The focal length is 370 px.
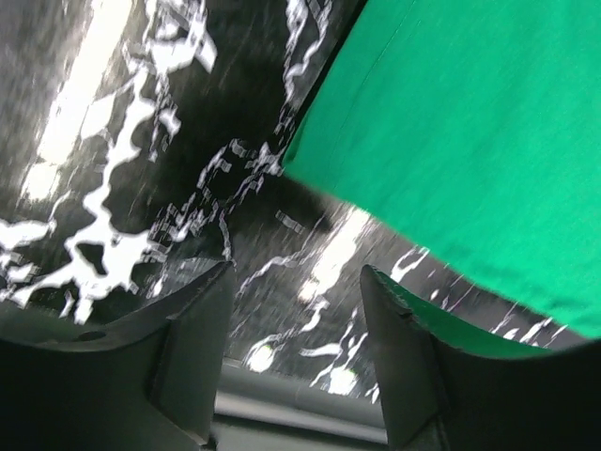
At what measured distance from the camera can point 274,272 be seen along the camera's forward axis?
0.168 m

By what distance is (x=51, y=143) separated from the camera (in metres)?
0.122

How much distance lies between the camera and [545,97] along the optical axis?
0.157 m

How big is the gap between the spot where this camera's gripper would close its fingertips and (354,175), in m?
0.049

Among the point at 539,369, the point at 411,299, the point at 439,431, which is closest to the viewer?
the point at 539,369

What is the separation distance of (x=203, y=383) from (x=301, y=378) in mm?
110

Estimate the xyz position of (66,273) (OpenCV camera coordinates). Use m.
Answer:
(-0.093, 0.018, 0.143)

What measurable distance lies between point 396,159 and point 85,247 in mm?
130

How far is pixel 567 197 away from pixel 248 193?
0.541 feet

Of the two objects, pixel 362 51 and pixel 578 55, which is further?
pixel 578 55

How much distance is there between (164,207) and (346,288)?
0.094 meters

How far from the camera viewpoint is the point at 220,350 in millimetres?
126

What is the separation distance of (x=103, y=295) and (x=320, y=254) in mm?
94

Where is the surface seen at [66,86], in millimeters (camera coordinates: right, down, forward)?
(-75, -45, 116)

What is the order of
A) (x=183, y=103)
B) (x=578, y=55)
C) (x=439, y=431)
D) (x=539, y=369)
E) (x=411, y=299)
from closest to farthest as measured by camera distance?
(x=539, y=369), (x=439, y=431), (x=411, y=299), (x=183, y=103), (x=578, y=55)

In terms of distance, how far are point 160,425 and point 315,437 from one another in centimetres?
18.7

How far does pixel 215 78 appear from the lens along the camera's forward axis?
12.5 cm

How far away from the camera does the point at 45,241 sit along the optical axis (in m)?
0.136

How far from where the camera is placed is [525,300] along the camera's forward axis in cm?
21.9

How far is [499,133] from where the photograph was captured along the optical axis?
6.29 inches

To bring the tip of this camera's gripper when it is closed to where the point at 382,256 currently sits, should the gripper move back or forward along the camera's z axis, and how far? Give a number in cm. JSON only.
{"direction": "forward", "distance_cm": 3.0}

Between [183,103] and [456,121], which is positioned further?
[456,121]

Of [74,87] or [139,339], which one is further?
[74,87]

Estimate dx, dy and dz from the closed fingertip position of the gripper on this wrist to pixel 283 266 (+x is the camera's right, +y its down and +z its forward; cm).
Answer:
(-0.7, -0.2, 1.8)

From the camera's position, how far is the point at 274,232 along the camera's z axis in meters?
0.158

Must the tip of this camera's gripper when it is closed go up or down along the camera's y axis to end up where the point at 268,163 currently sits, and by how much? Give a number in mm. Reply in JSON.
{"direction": "up", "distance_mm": 45}

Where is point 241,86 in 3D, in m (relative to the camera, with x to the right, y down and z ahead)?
(-0.021, -0.050, 0.129)
